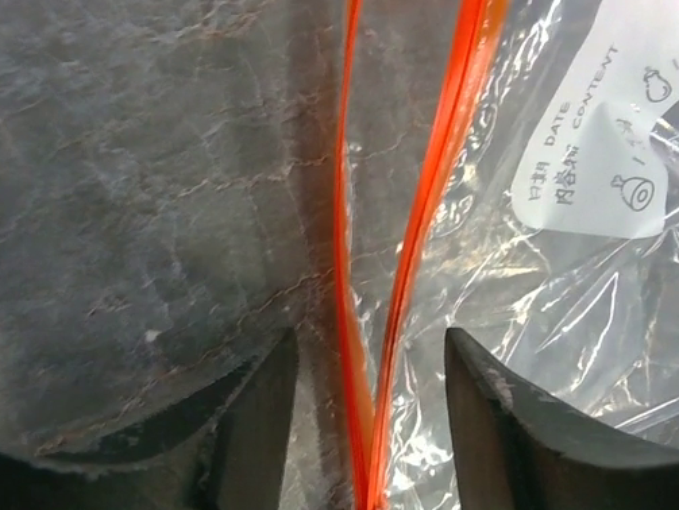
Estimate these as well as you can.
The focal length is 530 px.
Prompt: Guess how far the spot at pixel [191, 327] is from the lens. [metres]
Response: 0.139 m, roughly.

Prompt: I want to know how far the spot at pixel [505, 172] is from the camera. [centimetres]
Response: Roughly 18.7 cm from the viewpoint.

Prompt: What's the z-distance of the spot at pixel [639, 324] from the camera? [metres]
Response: Maybe 0.237 m.

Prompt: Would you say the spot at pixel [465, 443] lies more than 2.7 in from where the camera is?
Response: yes

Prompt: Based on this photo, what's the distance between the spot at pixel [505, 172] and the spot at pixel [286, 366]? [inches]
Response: Close to 4.2 in.

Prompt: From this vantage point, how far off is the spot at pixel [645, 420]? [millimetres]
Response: Close to 247 mm.

